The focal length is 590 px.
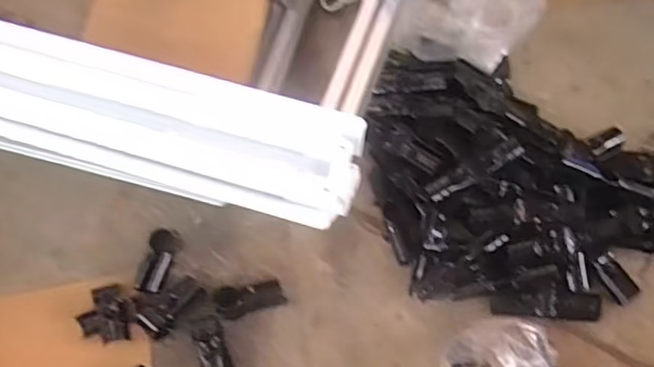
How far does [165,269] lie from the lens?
76.7 centimetres

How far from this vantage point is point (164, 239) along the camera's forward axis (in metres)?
0.784

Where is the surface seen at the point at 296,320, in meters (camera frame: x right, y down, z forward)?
(-0.037, 0.170, 0.733)

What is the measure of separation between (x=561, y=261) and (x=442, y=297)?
153mm

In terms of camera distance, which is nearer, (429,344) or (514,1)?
(429,344)

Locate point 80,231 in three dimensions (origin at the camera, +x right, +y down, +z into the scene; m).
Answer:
(-0.319, 0.065, 0.826)

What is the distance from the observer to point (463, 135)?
78.2cm

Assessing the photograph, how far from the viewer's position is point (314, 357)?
71.2 centimetres

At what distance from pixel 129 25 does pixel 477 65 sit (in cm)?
51.5

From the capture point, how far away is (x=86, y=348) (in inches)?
28.70

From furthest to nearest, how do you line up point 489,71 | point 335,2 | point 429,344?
point 335,2, point 489,71, point 429,344

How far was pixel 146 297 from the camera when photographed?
0.754m

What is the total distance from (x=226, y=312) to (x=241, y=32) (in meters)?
0.393

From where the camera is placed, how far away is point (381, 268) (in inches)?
29.16

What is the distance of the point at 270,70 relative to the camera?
868 mm

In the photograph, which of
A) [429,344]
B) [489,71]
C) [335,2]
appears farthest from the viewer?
[335,2]

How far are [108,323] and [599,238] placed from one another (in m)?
0.597

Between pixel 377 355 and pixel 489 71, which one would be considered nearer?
pixel 377 355

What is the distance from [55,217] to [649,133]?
0.812 meters

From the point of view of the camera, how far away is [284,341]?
2.374 ft

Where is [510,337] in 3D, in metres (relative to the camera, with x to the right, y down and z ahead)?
(0.213, 0.180, 0.659)

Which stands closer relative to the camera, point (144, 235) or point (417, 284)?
point (417, 284)

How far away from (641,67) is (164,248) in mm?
717
